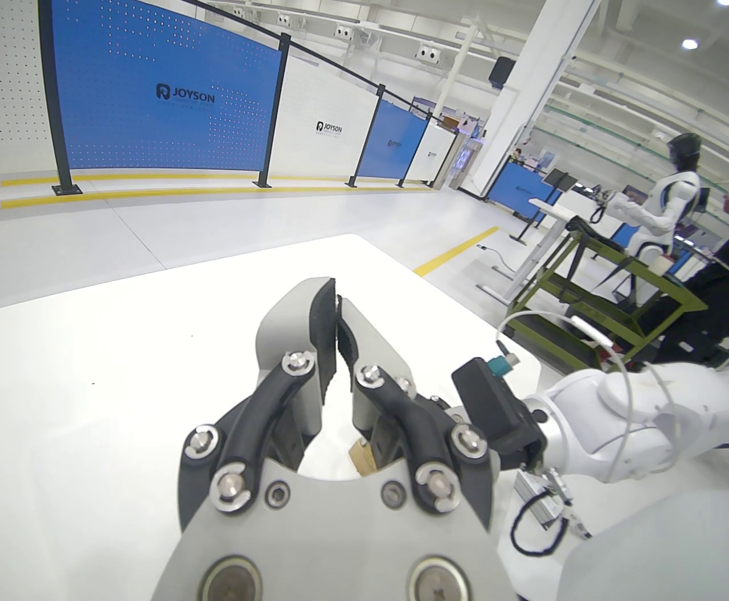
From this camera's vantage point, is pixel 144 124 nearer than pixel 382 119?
Yes

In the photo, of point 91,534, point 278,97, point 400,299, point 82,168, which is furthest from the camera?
point 278,97

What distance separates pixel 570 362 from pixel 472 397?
2046 mm

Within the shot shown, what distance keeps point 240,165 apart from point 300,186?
645 mm

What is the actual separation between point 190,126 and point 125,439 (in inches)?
87.87

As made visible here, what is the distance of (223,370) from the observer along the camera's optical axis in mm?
348

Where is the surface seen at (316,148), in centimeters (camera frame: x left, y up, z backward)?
(29.0, 161.3, -279.5)

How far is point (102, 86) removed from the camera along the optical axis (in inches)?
52.70

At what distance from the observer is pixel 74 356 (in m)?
0.293

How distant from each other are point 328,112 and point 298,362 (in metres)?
3.152

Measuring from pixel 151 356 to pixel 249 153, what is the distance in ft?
7.936

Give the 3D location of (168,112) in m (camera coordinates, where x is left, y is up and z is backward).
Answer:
(1.135, 1.232, -1.668)

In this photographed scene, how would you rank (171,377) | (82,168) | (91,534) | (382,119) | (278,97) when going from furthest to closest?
(382,119)
(278,97)
(82,168)
(171,377)
(91,534)

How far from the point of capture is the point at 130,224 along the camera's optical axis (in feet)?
4.766

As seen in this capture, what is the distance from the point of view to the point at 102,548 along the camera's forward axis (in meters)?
0.191

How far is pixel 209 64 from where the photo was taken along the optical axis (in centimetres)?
165.7

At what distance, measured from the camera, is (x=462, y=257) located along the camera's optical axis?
279.9 centimetres

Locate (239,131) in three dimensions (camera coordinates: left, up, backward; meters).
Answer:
(0.827, 1.356, -2.085)

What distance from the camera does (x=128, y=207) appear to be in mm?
1556

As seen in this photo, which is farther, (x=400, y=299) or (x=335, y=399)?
(x=400, y=299)

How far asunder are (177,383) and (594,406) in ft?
1.426

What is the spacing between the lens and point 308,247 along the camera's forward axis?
65.8cm

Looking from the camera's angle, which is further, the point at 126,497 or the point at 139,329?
the point at 139,329
